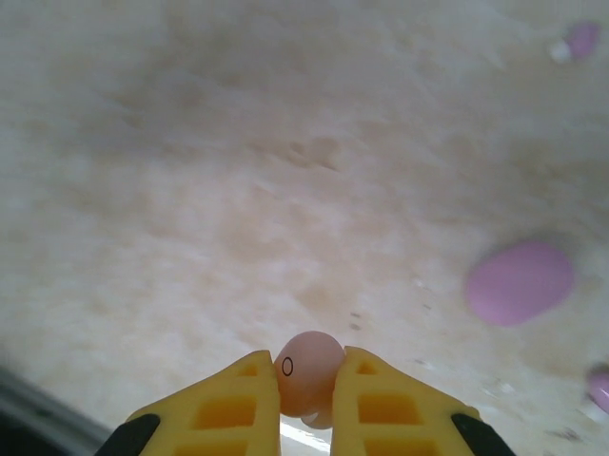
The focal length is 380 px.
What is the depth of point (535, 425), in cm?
22.4
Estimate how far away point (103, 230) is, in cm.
37.3
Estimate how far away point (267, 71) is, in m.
0.329
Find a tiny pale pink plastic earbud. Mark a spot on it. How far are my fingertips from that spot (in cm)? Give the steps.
Where the fingertips would meet: at (307, 373), depth ≈ 9.3 cm
Tiny pale pink plastic earbud: at (310, 363), depth ≈ 8.2 cm
Forward = object depth - fingertip depth = 8.2 - 9.3 = -1.1 cm
Right of the fingertips ≈ 0.1 cm
Down from the fingertips ≈ -0.7 cm
Straight-line distance = √(forward² + right² + down²) = √((-1.1)² + 0.1² + (-0.7)²) = 1.3 cm
